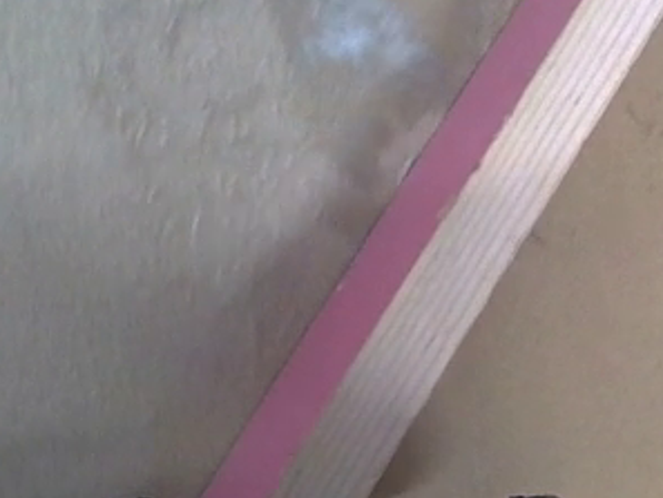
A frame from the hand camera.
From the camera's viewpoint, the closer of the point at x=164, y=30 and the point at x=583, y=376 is the point at x=164, y=30.
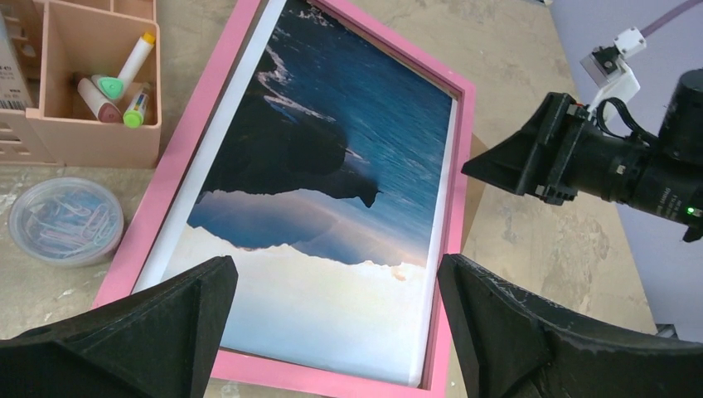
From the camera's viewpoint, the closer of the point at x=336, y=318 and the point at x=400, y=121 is the point at x=336, y=318.
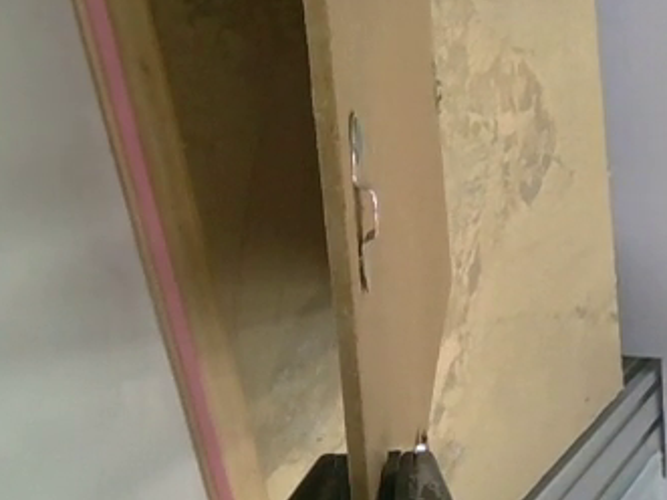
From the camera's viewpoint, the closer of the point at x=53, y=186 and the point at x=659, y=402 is the point at x=53, y=186.
